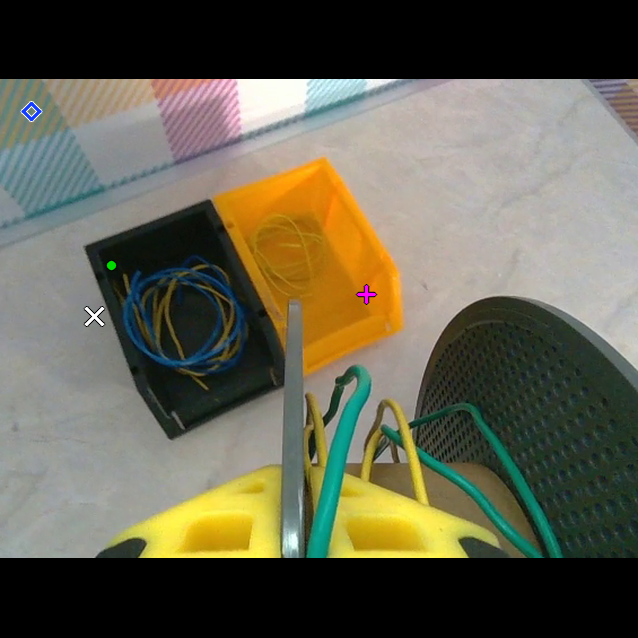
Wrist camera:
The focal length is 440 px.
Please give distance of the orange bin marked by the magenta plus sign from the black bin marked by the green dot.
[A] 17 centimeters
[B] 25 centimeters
B
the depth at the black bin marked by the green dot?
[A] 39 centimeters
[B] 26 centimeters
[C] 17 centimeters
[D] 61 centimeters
A
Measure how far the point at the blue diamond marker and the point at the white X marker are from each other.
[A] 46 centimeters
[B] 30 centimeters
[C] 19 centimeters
C
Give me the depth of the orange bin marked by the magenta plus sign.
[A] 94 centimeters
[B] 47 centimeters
B
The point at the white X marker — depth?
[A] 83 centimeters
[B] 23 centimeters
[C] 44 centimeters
C
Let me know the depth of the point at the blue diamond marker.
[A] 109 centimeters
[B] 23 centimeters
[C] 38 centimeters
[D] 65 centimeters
C
